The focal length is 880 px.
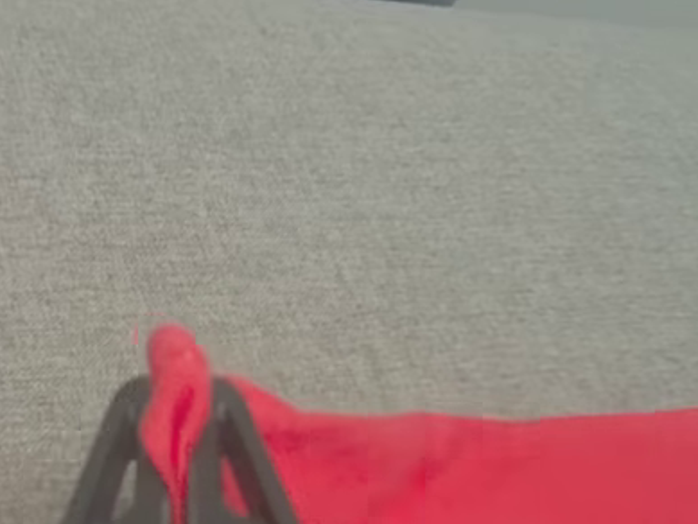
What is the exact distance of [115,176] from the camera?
194 millimetres

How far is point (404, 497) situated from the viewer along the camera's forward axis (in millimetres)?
159

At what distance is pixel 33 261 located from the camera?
0.171 metres

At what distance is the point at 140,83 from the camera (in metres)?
0.215

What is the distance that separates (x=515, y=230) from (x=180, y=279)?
97mm

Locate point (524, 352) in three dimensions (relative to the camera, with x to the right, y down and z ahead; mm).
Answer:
(40, 21, 211)

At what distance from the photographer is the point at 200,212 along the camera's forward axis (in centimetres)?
19.8

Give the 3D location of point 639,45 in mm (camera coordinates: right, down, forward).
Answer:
(108, -81, 361)

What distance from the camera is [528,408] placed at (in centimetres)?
20.1

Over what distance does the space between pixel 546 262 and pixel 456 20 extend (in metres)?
0.112

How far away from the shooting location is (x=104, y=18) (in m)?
0.226

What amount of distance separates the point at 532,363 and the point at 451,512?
58mm

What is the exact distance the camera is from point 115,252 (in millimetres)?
181

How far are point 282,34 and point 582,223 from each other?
0.098m

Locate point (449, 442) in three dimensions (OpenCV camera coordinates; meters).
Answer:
(0.019, 0.035, 0.173)

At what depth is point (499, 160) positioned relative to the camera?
10.19 inches

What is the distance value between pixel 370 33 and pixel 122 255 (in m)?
0.128

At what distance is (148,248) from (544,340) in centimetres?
9.7
